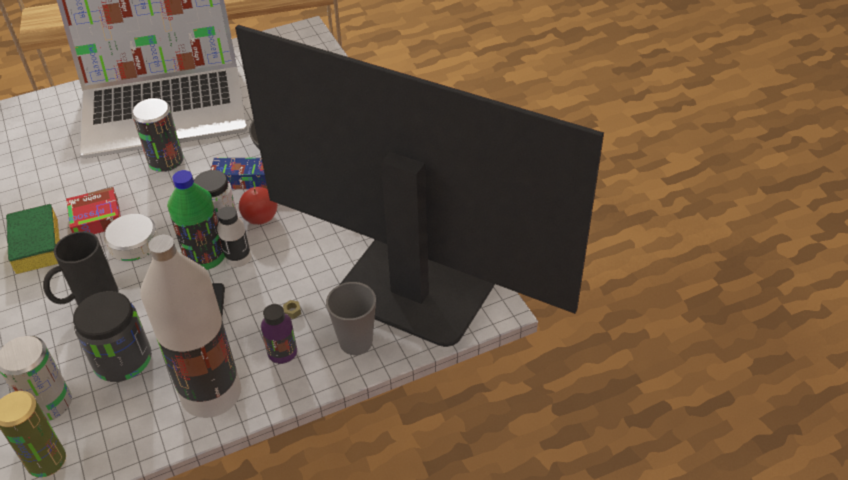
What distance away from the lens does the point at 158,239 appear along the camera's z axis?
3.597ft

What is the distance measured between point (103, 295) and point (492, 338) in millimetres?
573

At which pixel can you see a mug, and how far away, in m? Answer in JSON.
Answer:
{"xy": [80, 272], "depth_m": 1.363}

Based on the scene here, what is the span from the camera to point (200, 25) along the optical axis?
1.809 m

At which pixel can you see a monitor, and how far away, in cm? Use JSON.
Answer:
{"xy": [424, 182], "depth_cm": 125.1}

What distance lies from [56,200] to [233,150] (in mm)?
324

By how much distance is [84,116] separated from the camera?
1.757 meters

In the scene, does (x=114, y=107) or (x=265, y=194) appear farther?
(x=114, y=107)

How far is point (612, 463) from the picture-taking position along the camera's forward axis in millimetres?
2062

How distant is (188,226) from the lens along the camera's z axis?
1.409 metres

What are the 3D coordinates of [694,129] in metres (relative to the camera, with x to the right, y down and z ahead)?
(0.862, -0.352, 2.883)

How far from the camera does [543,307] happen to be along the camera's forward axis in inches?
93.98

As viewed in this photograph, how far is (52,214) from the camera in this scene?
153.2cm

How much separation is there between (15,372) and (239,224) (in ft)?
1.307

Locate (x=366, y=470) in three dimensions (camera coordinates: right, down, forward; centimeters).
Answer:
(-13.1, 52.6, 206.5)

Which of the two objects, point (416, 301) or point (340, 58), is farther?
point (416, 301)

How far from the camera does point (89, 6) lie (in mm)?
1750

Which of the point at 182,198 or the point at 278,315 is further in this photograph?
the point at 182,198

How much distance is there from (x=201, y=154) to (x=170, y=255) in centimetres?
63.1
